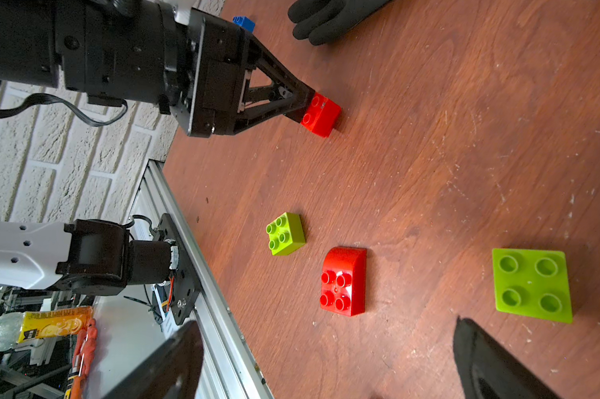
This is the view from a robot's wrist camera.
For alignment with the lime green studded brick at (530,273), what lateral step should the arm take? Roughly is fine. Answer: The arm's lateral step to align the jaws with the lime green studded brick at (530,273) is 10 cm to the right.
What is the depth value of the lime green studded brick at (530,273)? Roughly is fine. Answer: The z-distance from the camera to the lime green studded brick at (530,273) is 14 cm.
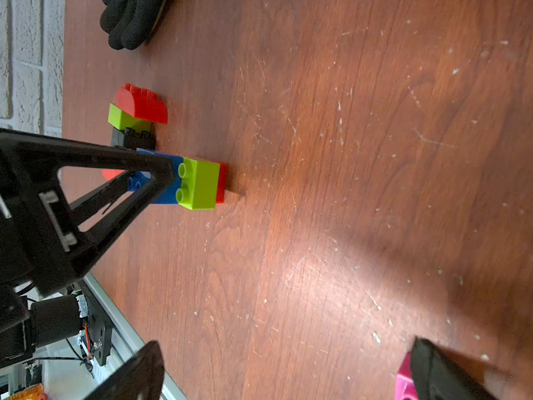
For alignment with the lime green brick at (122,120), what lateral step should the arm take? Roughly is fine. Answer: The arm's lateral step to align the jaws with the lime green brick at (122,120) is 17 cm to the left.
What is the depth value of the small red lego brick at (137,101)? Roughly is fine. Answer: The z-distance from the camera to the small red lego brick at (137,101) is 24 cm.
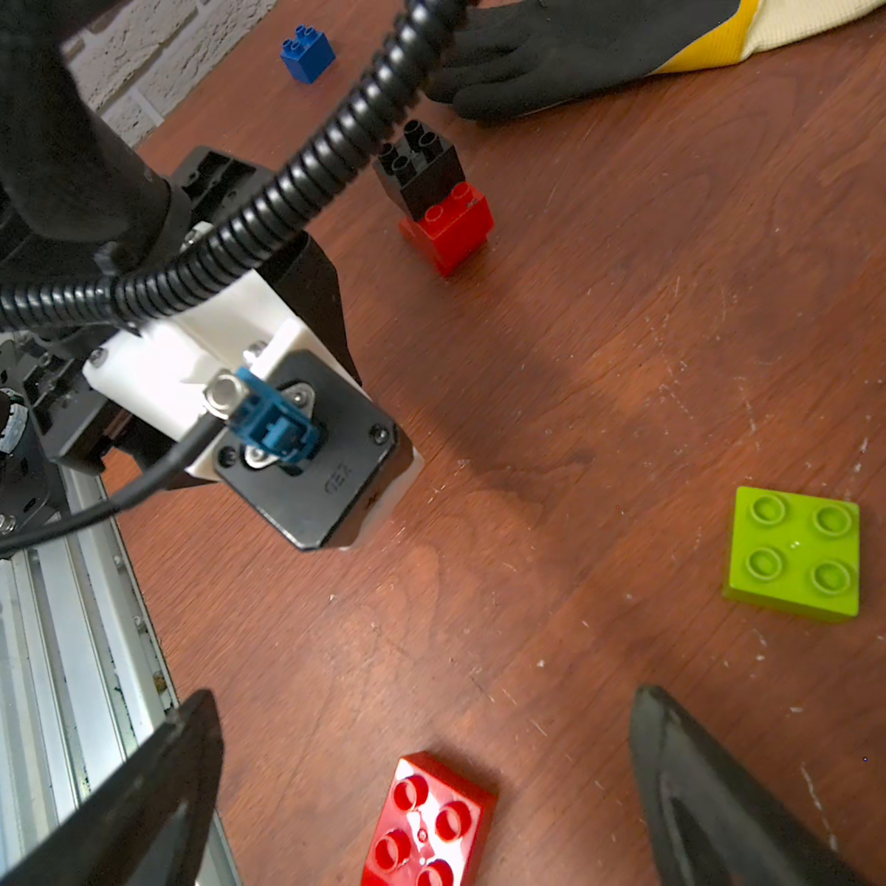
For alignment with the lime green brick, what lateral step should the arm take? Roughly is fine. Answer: The arm's lateral step to align the jaws with the lime green brick is 11 cm to the right.
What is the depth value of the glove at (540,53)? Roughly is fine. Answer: The z-distance from the camera to the glove at (540,53) is 28 cm.
